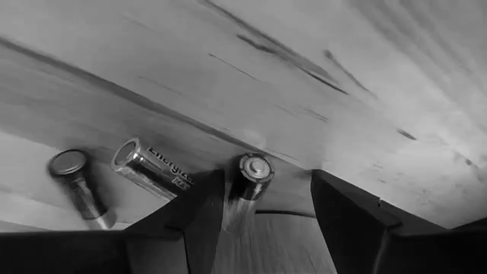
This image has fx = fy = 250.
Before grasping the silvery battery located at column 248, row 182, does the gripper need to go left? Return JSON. {"value": true}
